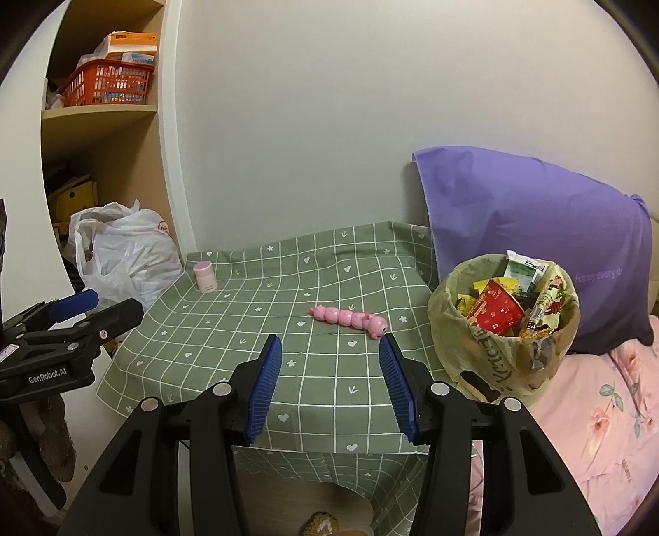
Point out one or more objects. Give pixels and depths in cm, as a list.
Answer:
- green checked tablecloth (264, 322): 47.3 cm
- pink segmented caterpillar toy (350, 320): 43.7 cm
- overfull yellowish plastic trash bag (501, 326): 26.9 cm

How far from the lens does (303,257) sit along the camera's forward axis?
23.63 inches

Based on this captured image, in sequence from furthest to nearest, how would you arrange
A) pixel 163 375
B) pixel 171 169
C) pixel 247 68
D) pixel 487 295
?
1. pixel 171 169
2. pixel 247 68
3. pixel 163 375
4. pixel 487 295

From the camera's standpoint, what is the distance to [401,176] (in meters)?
0.543

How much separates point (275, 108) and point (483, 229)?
1.720ft

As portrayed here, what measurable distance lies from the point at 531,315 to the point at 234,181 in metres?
0.654

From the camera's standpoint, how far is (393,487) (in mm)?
353

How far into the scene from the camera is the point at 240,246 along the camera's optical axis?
2.139 feet

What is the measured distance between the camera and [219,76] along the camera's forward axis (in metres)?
0.432

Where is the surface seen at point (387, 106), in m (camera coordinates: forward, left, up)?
(0.468, -0.130, 0.380)

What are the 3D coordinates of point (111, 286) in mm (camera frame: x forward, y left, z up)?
(343, 408, -19)

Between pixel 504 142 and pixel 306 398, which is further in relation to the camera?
pixel 504 142

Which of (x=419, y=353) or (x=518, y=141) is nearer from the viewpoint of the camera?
(x=419, y=353)

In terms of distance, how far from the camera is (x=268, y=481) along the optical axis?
2.114 feet

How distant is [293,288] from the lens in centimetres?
57.3

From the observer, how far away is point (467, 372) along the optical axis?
28.1cm

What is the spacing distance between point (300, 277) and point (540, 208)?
0.592 metres

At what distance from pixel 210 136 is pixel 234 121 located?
0.075 meters
